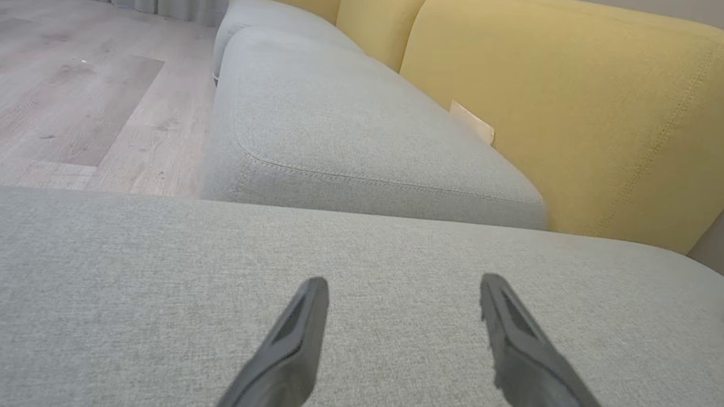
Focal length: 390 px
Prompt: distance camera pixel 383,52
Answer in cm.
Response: 167.2

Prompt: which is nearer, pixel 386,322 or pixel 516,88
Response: pixel 386,322

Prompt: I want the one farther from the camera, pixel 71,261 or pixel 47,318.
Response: pixel 71,261

